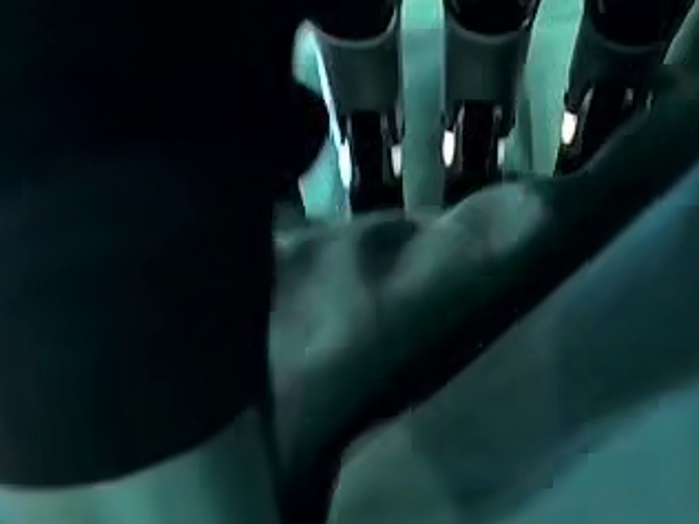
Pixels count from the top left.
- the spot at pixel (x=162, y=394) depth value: 6.9 centimeters
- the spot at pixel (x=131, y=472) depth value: 7.1 centimeters
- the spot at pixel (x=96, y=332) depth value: 6.4 centimeters
